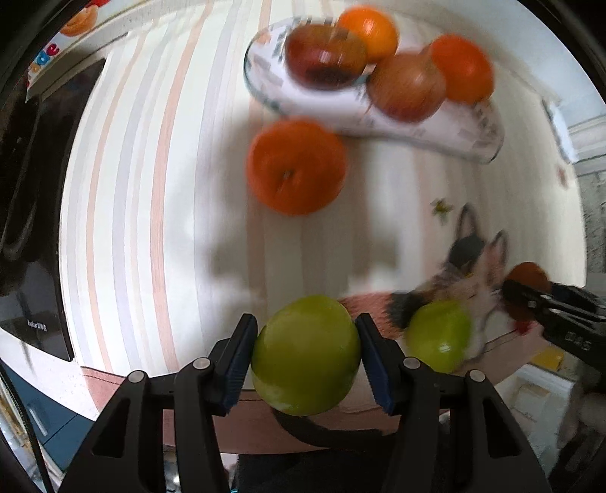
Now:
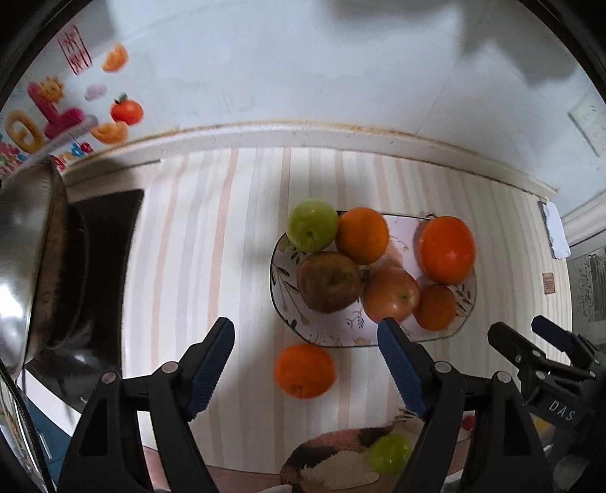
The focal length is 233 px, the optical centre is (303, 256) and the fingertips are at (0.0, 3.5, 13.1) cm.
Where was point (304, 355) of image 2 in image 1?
[293, 129]
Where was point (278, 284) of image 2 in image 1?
[256, 70]
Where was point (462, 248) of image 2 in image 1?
[479, 67]
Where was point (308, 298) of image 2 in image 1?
[297, 65]
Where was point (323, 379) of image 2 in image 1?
[328, 167]
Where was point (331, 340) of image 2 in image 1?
[334, 128]
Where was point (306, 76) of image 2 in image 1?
out of view
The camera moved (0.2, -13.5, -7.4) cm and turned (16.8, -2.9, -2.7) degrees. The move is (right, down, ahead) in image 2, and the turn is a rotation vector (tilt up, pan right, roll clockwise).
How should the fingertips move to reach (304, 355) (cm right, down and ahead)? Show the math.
In image 1: (293, 129)
Lens distortion: too large to triangulate
Estimated depth ≈ 21.1 cm
Right of the camera ≈ 0.1 cm
Down from the camera ≈ 9.6 cm
From the fingertips = (right, down, depth) − fingertips = (0.1, 9.6, 21.1) − (0.0, 3.5, 13.1) = (0.1, 6.1, 8.0) cm
Would the fingertips close on that exact spot? no
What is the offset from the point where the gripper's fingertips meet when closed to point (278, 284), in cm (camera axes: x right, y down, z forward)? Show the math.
In image 1: (256, 70)
Lens distortion: too large to triangulate
Estimated depth ≈ 25.2 cm
Right of the camera = (x − centre x) × depth / focal length = (278 − 303) × 25.2 / 233 = -2.7 cm
Down from the camera = (y − centre y) × depth / focal length = (284 − 256) × 25.2 / 233 = 3.0 cm
From the fingertips = (right, down, depth) − fingertips = (-2.7, 3.0, 25.2) − (0.0, 3.5, 13.1) = (-2.7, -0.5, 12.1) cm
Would the fingertips close on that exact spot? no
